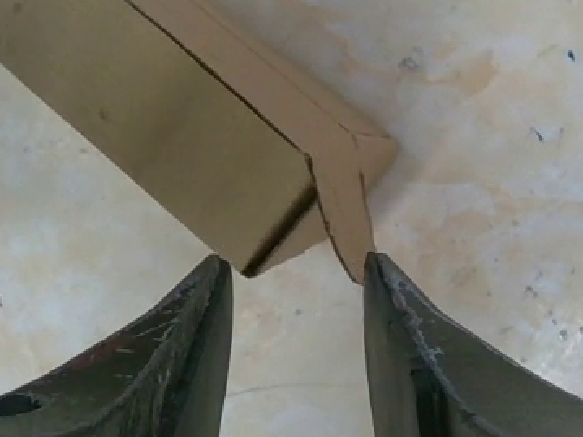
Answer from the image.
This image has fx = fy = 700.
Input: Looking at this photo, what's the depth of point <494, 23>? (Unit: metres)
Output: ~0.27 m
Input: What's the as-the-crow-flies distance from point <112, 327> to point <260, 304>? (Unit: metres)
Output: ~0.07 m
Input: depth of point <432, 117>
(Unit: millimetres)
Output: ~281 mm
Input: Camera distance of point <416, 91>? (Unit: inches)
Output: ~11 in
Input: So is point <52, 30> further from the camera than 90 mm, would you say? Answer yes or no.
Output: yes
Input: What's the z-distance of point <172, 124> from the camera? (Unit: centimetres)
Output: ~21 cm
